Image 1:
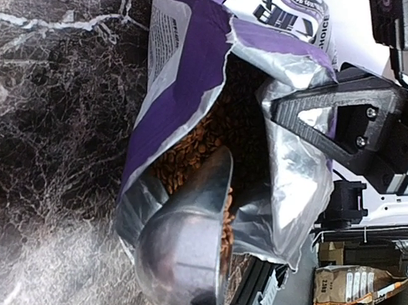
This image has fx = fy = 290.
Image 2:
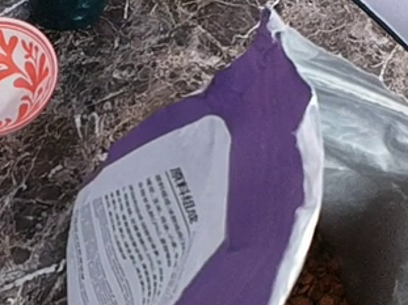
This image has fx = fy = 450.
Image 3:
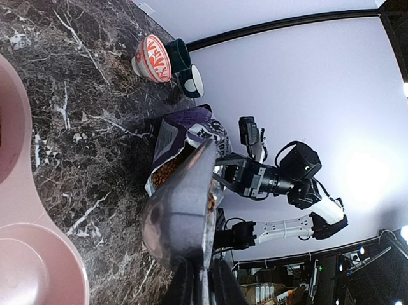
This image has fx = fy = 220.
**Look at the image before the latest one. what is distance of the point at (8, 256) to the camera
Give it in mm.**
343 millimetres.

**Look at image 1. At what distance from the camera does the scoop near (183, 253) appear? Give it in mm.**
92 millimetres.

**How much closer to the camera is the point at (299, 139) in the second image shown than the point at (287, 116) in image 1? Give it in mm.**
79 millimetres.

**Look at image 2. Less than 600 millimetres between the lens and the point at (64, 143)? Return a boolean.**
True

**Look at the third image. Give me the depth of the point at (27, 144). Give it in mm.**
151 millimetres.

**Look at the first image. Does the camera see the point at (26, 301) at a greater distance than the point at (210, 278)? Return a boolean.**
True

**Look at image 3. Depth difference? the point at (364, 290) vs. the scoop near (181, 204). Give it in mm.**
476 millimetres.

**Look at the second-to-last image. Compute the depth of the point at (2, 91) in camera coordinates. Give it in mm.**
379 millimetres.

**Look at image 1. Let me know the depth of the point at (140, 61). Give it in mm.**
230 millimetres.

